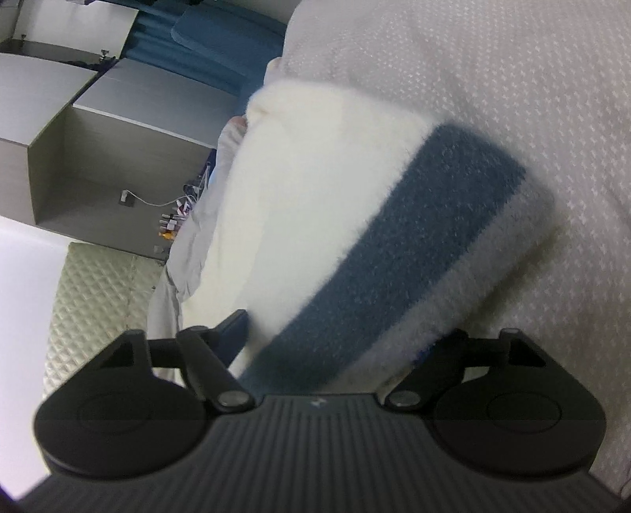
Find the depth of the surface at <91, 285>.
From the viewpoint of this photo, the surface at <91, 285> is 38.0 in away.

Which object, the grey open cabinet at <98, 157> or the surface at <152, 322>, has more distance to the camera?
Of the two, the grey open cabinet at <98, 157> and the surface at <152, 322>, the farther is the grey open cabinet at <98, 157>.

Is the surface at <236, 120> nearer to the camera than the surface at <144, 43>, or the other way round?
Of the two, the surface at <144, 43> and the surface at <236, 120>, the one nearest the camera is the surface at <236, 120>.

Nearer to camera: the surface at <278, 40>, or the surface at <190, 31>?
Of the surface at <278, 40> and the surface at <190, 31>, the one in front from the camera's view is the surface at <190, 31>.

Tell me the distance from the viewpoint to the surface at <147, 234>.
The surface at <147, 234> is at a depth of 53.1 in.

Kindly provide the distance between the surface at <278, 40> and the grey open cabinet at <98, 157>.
The distance separating the surface at <278, 40> and the grey open cabinet at <98, 157> is roughly 48.7 in.

